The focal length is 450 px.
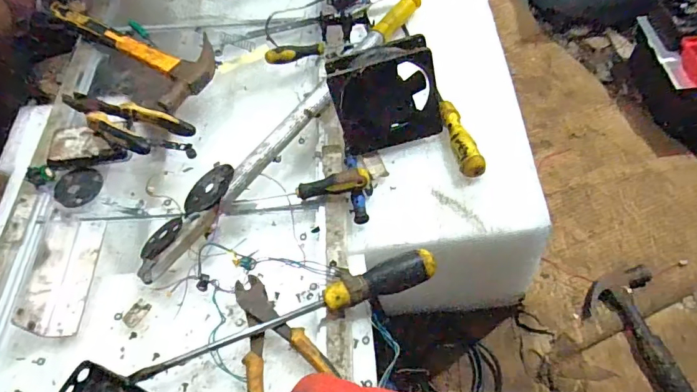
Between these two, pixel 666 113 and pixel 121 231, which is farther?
pixel 666 113

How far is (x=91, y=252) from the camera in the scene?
0.51 meters

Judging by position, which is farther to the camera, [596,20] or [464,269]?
[596,20]

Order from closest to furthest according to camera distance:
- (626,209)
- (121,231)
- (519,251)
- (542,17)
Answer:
(121,231)
(519,251)
(626,209)
(542,17)

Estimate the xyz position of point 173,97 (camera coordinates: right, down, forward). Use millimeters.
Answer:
(-234, -131, 603)

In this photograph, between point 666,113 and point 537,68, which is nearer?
point 666,113

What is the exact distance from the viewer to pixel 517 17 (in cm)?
113.5

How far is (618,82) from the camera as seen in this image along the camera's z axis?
102.2 centimetres

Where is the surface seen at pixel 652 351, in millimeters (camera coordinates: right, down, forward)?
(455, 232, 674)

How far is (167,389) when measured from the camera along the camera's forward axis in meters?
0.43

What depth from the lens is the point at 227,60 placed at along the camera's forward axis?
0.66 meters

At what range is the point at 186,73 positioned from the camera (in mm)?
624

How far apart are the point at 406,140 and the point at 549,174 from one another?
0.43 metres

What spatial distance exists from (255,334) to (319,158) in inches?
8.98

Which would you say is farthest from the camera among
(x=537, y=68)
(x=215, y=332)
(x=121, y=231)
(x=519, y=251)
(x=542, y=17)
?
(x=542, y=17)

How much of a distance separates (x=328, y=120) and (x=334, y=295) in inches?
9.97

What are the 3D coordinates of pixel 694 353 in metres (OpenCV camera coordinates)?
(0.527, 0.239, 0.685)

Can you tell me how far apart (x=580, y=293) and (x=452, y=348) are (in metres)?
0.23

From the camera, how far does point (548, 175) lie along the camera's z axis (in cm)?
87.3

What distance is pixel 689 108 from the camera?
83.9 cm

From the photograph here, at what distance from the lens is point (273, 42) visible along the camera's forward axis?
2.230 feet

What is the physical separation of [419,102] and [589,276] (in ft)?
1.46

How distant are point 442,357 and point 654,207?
0.48 metres
